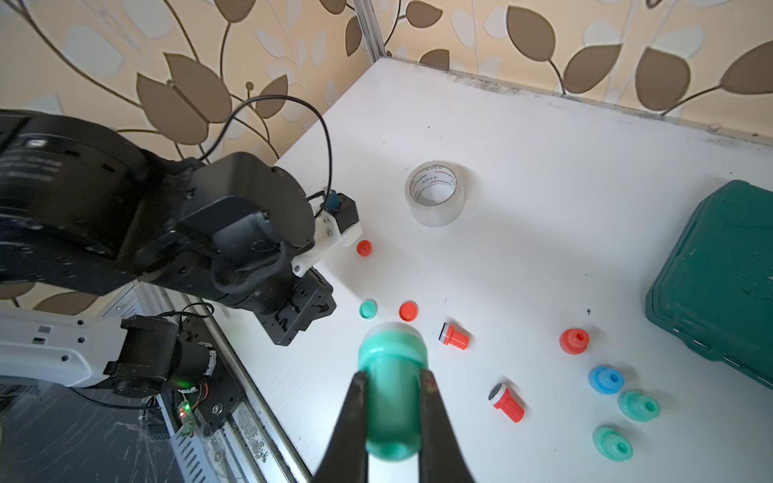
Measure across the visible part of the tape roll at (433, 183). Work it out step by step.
Actual size ~ 10.8 cm
Edges: (429, 161), (439, 226)
Size in pixels = sqrt((439 - 429)**2 + (226 - 161)**2) = 66 px
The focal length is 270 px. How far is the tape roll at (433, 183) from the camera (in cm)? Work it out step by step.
Depth = focal length * actual size / size in pixels = 270 * 10.8 / 66 = 44.2 cm
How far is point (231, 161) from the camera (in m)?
0.166
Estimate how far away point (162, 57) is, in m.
0.489
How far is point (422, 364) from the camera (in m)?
0.095
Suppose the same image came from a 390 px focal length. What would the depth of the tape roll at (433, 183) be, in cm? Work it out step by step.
Depth = focal length * actual size / size in pixels = 390 * 10.8 / 66 = 63.8 cm
